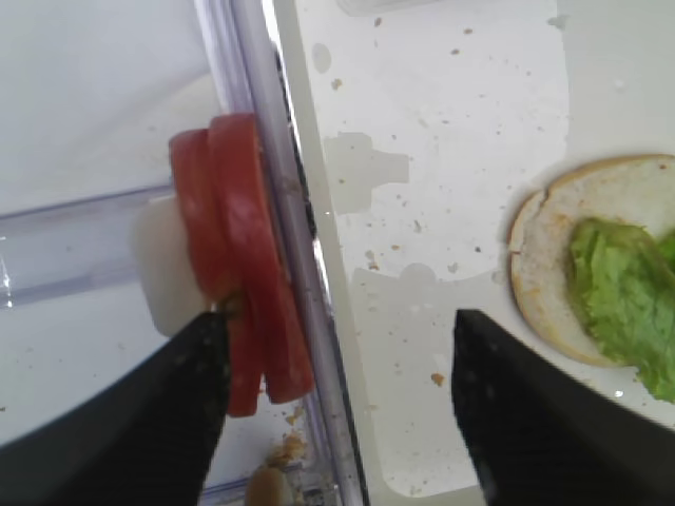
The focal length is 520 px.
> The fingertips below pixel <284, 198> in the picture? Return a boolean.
True.
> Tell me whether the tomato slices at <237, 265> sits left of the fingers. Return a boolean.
true
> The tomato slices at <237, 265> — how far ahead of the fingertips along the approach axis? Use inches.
The tomato slices at <237, 265>: 1.1 in.
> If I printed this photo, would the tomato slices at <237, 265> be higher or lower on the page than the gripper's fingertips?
In the photo, the tomato slices at <237, 265> appears higher than the gripper's fingertips.
